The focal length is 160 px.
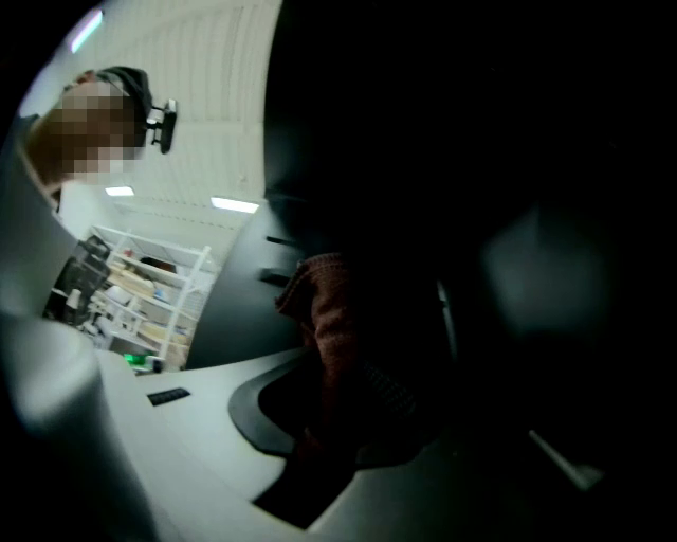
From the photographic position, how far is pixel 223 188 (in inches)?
80.01

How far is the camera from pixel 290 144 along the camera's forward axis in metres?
0.17

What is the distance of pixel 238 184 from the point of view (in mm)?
1691

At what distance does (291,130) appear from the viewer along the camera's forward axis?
15.8 cm

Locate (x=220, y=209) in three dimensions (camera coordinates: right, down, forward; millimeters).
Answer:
(-2094, -1071, 2347)

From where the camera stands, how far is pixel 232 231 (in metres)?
2.77

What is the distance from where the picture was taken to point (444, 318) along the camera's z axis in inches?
7.32

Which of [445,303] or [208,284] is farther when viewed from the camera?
[208,284]

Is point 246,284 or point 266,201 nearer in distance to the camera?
point 246,284

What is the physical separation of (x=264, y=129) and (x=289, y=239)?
15.3cm

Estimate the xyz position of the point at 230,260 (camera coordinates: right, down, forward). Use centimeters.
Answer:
(-13.6, -1.1, 17.7)

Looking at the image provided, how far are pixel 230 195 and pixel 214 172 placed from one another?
1.460 feet

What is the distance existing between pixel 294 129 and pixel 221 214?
3.20 m

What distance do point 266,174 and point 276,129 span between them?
2.79 inches

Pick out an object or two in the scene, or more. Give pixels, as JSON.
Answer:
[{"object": "reddish cloth", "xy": [329, 319]}]

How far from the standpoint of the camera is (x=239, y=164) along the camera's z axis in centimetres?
173.8

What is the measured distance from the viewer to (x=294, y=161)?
7.53 inches

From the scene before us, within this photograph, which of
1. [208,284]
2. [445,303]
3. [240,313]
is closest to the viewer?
[240,313]
